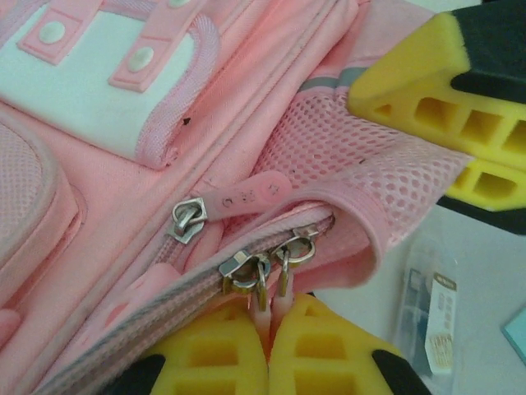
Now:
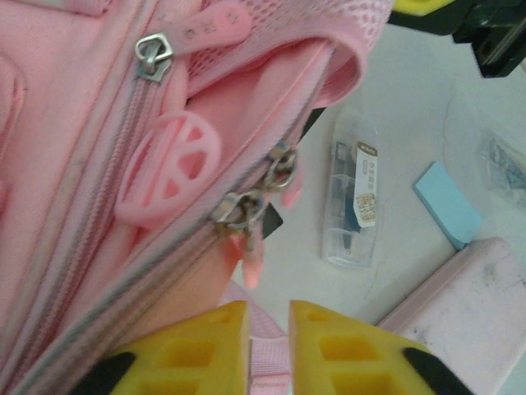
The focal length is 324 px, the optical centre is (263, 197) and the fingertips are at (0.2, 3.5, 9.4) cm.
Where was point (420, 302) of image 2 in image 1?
out of view
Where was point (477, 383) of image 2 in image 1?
out of view
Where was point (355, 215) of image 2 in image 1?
[427, 356]
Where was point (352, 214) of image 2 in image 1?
[424, 355]
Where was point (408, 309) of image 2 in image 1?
out of view
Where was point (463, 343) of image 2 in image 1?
out of view
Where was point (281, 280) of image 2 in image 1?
out of view
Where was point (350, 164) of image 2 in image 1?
[424, 295]
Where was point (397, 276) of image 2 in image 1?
out of view
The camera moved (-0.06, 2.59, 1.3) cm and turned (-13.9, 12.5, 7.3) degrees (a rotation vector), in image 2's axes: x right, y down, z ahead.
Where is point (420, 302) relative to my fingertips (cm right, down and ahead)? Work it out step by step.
Same point in image 1: out of view, so can't triangulate
Estimated depth ≈ 24.6 cm
Right of the camera ≈ 12.0 cm
Down from the camera ≈ 8.1 cm
Offset = (right, down, depth) − fingertips = (12.0, 8.1, 24.6) − (0.2, 3.5, 9.4) = (11.8, 4.6, 15.2) cm
Would the fingertips close on that exact spot? no
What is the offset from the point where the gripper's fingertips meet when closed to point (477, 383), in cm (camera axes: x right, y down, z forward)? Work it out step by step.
Same point in image 1: out of view, so can't triangulate
Estimated depth ≈ 23.9 cm
Right of the camera ≈ 16.0 cm
Down from the camera ≈ 13.9 cm
Offset = (right, down, depth) − fingertips = (16.0, 13.9, 23.9) − (0.2, 3.5, 9.4) = (15.8, 10.4, 14.5) cm
Would the fingertips close on that exact spot? no
